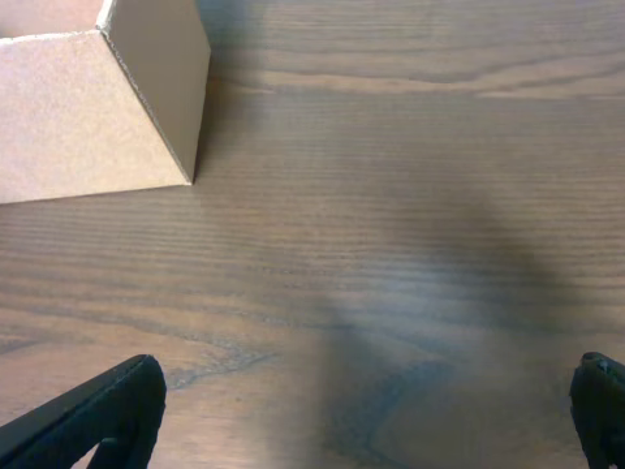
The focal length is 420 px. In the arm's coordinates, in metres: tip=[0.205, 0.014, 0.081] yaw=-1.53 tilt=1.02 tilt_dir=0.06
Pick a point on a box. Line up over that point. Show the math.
Box: pixel (78, 90)
Going straight down, the gripper lands at: (370, 445)
Error right in the image ≈ -0.129 m
Error up in the image ≈ 0.133 m
Image right, in the arm's axes = (cos(yaw), sin(yaw)) = (cos(-1.53), sin(-1.53)) = (0.041, -0.999)
Image up, in the arm's axes = (-sin(yaw), cos(yaw)) = (0.999, 0.041)
Move = error right × image right + error up × image up = -0.129 × (0.041, -0.999) + 0.133 × (0.999, 0.041) = (0.128, 0.134) m
New position = tip + move = (0.205, 0.014) + (0.128, 0.134) = (0.333, 0.148) m
Length of the move = √(0.128² + 0.134²) = 0.185 m
Lined up before moving (within 0.02 m)? 0.185 ≥ 0.02, so no
